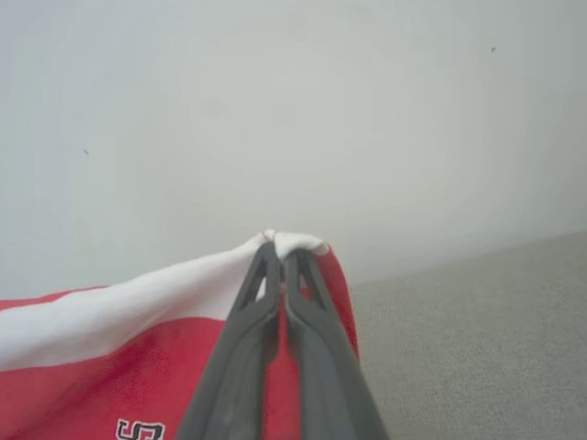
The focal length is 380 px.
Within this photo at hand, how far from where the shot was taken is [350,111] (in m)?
0.53

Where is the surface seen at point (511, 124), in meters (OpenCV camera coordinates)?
(0.301, -0.132, 0.512)

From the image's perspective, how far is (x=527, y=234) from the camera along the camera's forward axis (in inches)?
22.40

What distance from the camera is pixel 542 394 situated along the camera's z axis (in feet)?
0.87

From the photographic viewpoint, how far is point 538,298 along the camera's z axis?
14.07 inches

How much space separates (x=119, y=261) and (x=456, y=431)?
0.59m

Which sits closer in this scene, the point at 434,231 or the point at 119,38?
the point at 119,38

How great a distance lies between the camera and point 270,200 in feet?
1.93

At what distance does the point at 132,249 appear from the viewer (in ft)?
2.12

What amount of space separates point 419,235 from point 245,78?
1.150ft

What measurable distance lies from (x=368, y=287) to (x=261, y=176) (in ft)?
0.78

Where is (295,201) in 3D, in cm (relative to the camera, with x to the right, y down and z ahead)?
(0.4, -3.0, 58.6)

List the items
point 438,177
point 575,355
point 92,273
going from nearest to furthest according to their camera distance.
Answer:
point 575,355
point 438,177
point 92,273

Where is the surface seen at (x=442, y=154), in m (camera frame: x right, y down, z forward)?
(0.215, -0.094, 0.537)

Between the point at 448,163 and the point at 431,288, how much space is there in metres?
0.21

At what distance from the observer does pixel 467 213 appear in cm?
56.7

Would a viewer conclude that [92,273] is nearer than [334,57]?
No

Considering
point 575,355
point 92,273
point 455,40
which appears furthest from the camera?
point 92,273

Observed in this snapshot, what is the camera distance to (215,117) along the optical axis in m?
0.55

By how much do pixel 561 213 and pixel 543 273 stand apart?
221mm

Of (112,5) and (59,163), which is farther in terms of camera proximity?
(59,163)

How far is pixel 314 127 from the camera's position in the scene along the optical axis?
54.0cm

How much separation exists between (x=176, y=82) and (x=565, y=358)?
54.9cm
